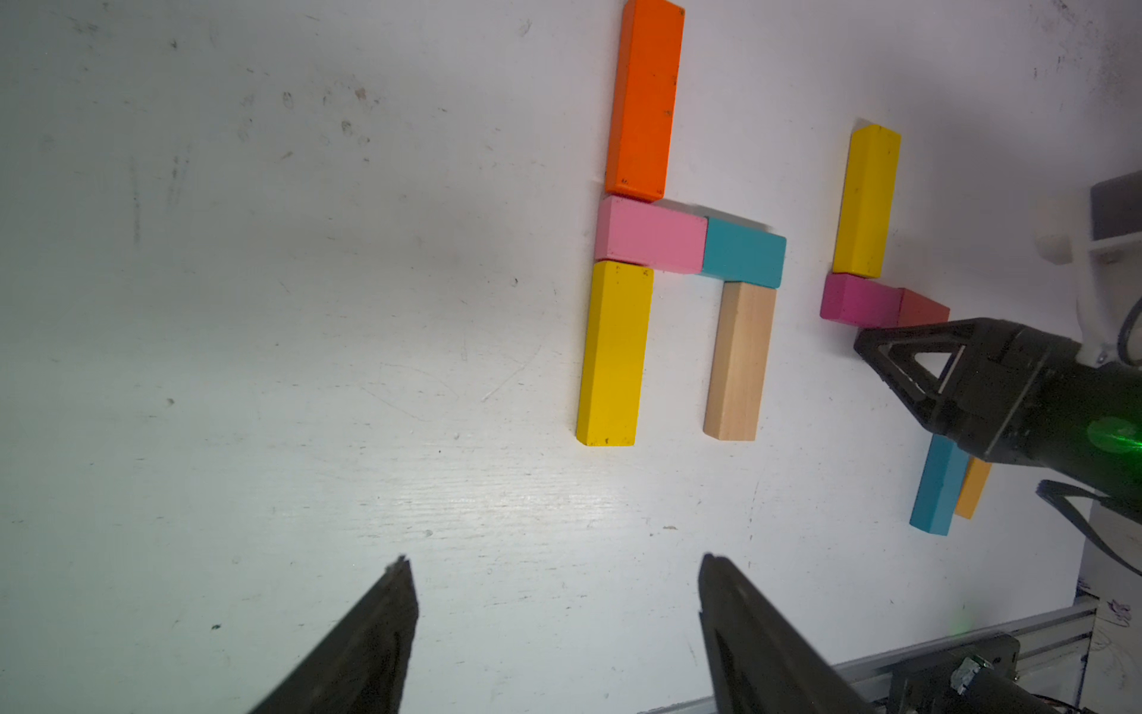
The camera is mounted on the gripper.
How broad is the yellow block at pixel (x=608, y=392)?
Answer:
about 3.1 centimetres
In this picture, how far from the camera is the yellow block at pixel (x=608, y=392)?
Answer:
about 20.7 centimetres
